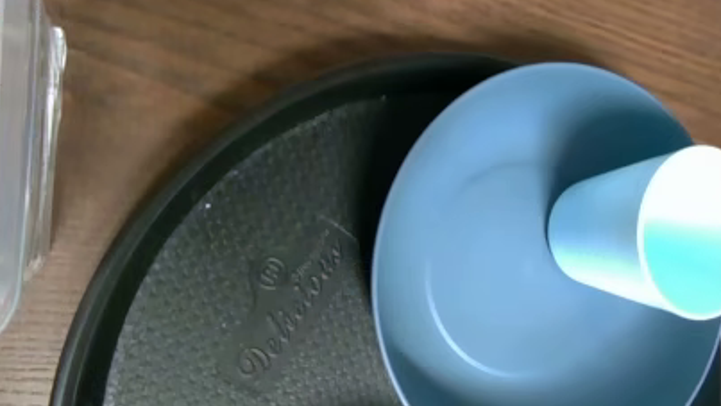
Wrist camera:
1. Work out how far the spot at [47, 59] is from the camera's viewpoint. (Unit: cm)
Maybe 22.4 cm.
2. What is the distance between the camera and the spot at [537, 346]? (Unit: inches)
I'd estimate 12.1 in.
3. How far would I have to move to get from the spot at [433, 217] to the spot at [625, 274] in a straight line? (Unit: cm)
~9.6 cm
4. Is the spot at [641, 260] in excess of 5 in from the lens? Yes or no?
yes
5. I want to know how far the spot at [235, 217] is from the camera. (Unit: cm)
About 27.0 cm.
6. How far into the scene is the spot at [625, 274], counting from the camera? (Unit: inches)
Estimated at 9.5 in.
